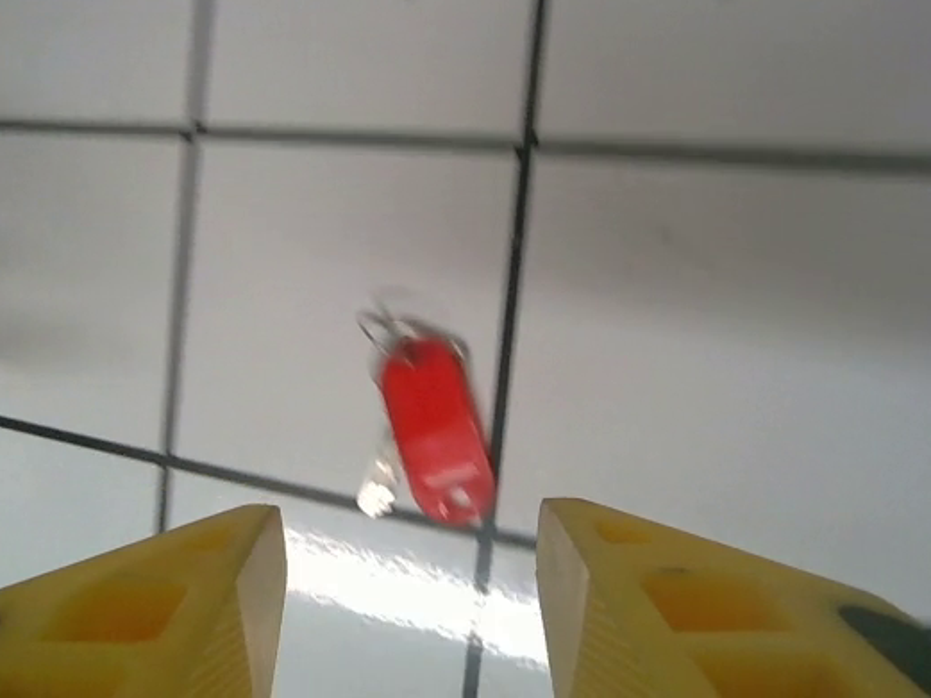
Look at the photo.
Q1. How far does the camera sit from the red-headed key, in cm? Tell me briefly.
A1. Maybe 18.3 cm.

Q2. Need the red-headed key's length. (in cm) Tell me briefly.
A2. About 5.0 cm.

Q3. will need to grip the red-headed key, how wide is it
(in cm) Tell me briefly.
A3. I'd put it at 2.2 cm.

